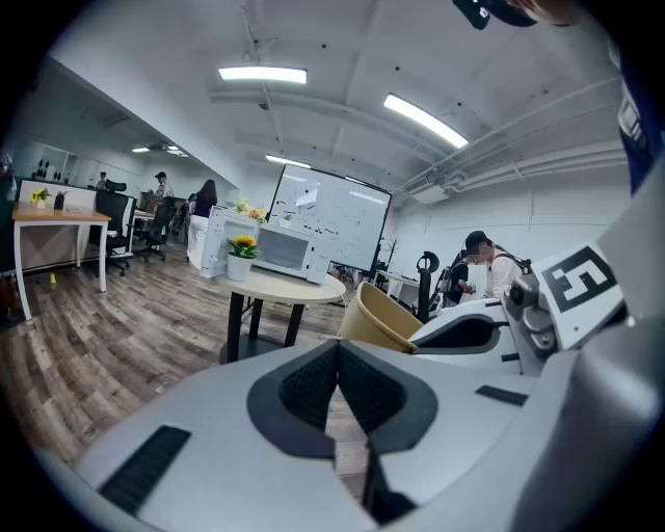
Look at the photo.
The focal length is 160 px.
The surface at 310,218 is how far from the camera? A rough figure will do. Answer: 1.55 m
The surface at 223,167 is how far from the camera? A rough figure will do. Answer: 3.43 m
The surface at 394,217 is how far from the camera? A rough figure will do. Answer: 4.98 m
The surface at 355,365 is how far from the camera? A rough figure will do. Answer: 0.09 m
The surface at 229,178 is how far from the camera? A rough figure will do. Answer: 3.83 m
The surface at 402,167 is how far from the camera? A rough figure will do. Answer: 3.43 m
